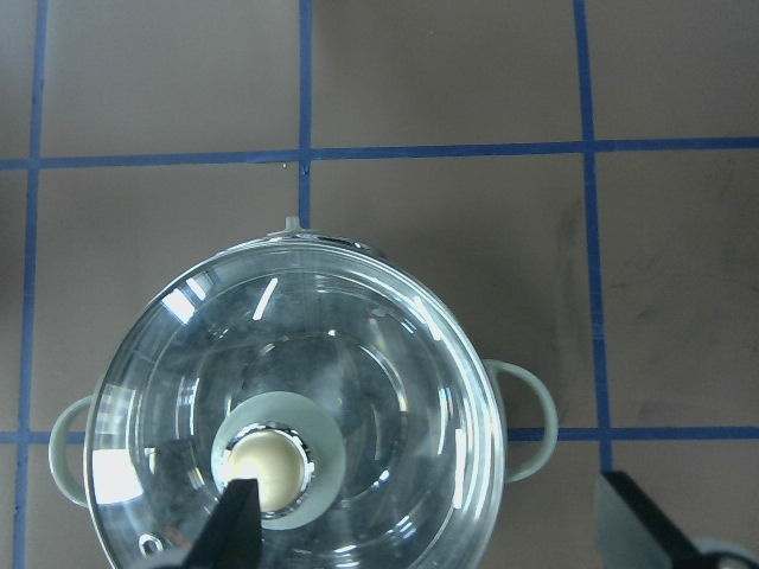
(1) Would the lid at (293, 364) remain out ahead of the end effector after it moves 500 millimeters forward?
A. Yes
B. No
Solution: B
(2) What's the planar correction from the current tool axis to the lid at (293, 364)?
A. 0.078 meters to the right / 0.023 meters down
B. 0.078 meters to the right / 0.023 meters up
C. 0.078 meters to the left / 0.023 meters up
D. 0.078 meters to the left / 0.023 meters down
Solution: D
